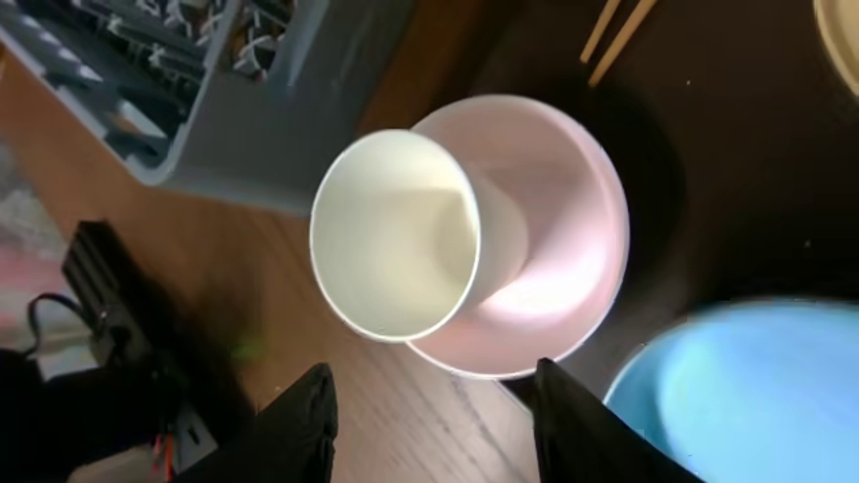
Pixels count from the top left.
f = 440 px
What direction, left or right, puts the gripper in line with the small white cup?
left
If the gripper moves 4 centimetres in the direction it points, is it still short of the light blue bowl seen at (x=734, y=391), or not?
yep
Gripper needs to go left or right to reach the light blue bowl?
right
Quick one: depth of the small white cup? Round it. Spell it out.
twenty centimetres
